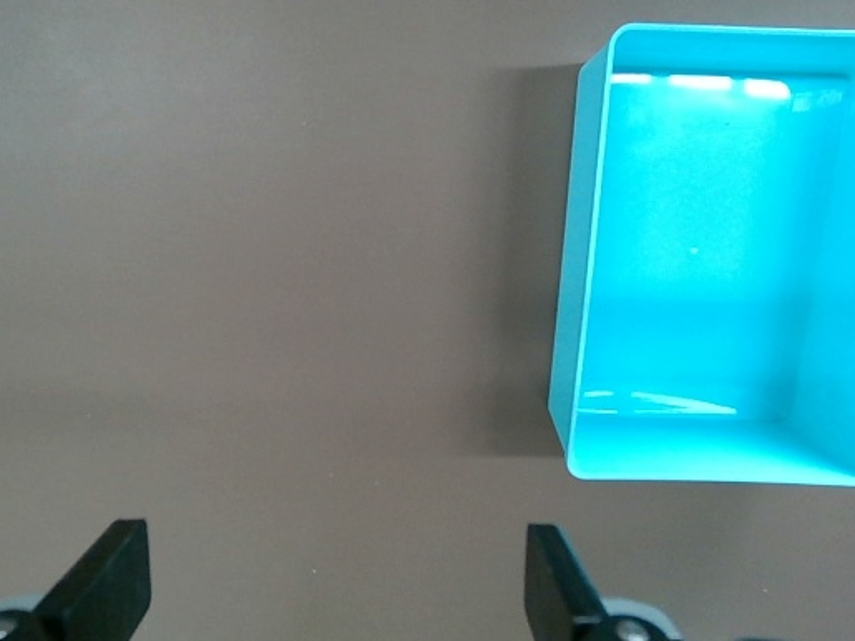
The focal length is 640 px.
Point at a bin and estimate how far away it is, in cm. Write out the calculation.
Pixel: (830, 467)
Edge pixels: (726, 482), (741, 27)
Size in the image = sqrt((741 - 726)**2 + (482 - 27)**2) = 455 px
Actual size ~ 32.1 cm
Depth = focal length * actual size / size in the image = 640 * 32.1 / 455 = 45.2 cm
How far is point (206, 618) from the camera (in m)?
0.627
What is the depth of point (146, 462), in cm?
59.1
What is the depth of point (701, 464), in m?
0.490
